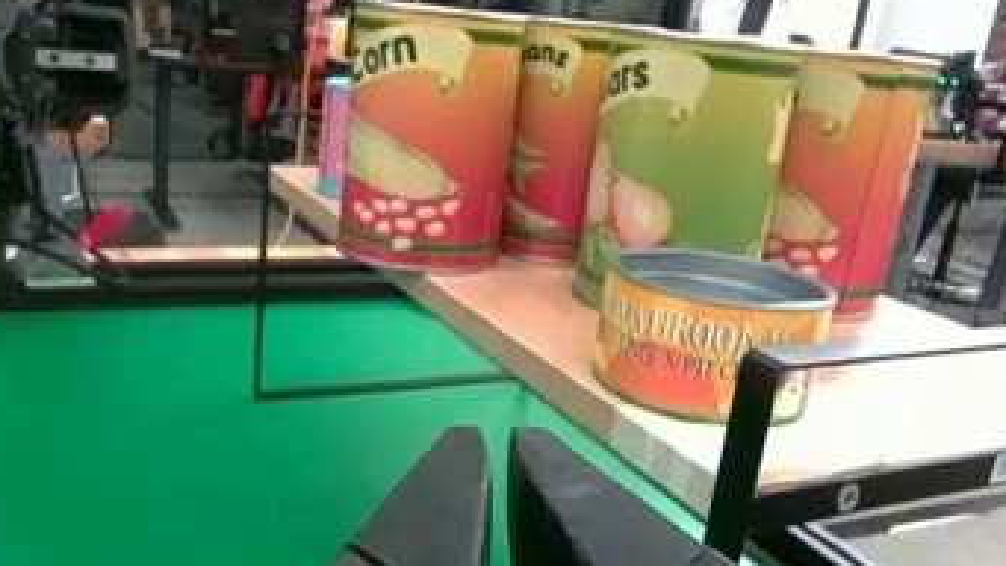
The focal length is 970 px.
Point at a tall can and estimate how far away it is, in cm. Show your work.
Location: (697, 98)
Endpoints: (595, 161), (773, 188)
Size in pixels = √((773 - 595)² + (188 - 161)²) = 180 px
True size ≈ 6.0 cm
Distance from the camera = focal length × true size / size in pixels = 970 × 6.0 / 180 = 32.3 cm
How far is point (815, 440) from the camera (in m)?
0.246
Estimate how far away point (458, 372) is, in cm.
66.5
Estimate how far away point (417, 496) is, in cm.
8.7
